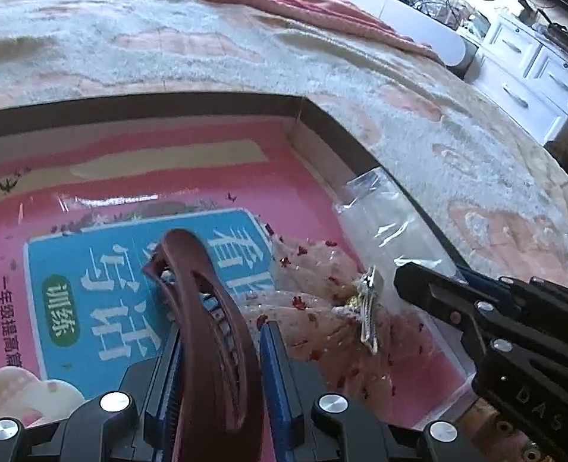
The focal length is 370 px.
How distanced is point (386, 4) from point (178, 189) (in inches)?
81.12

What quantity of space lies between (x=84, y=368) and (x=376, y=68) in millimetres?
573

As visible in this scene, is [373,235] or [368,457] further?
[373,235]

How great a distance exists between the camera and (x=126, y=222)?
170mm

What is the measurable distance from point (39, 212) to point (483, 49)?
1.849 meters

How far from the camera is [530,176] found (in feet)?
1.649

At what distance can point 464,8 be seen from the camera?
1.597 metres

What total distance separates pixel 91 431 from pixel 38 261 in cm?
10.9

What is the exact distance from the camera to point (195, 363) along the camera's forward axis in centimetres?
9.2

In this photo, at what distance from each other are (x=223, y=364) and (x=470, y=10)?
86.01 inches

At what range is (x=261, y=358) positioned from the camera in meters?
0.105

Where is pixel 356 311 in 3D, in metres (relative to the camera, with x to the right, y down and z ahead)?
(0.030, 0.032, 0.144)

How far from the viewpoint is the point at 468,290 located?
0.141m

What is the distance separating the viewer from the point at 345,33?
73.5 cm

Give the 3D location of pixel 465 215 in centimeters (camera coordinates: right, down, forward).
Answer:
(17.2, -1.5, 31.4)

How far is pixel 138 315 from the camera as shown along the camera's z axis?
138mm

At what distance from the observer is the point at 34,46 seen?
0.909ft

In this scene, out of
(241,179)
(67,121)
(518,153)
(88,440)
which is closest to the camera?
(88,440)

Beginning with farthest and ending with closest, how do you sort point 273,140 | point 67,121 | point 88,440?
point 273,140 > point 67,121 > point 88,440

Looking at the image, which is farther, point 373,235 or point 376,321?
point 373,235

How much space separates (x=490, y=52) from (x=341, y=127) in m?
1.637

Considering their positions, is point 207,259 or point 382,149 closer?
point 207,259

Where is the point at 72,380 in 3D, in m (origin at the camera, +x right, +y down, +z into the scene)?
(-0.076, 0.055, 0.110)
